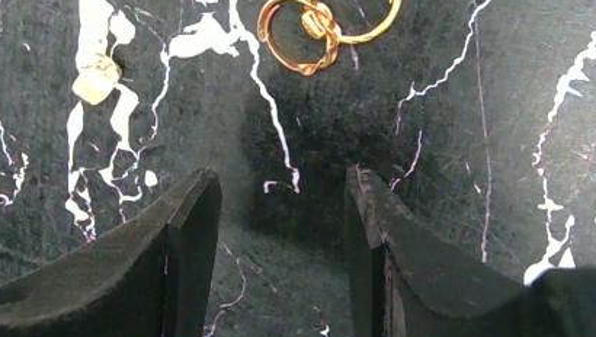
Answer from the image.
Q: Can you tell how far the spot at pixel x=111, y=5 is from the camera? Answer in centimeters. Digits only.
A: 16.6
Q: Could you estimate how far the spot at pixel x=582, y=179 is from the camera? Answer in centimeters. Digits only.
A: 15.3
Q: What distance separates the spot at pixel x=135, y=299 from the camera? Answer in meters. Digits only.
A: 0.083
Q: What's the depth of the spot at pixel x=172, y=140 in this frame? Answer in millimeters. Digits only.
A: 177
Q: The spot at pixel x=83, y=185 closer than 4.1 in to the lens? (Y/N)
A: N
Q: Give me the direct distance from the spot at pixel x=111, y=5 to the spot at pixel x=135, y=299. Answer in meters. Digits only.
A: 0.107
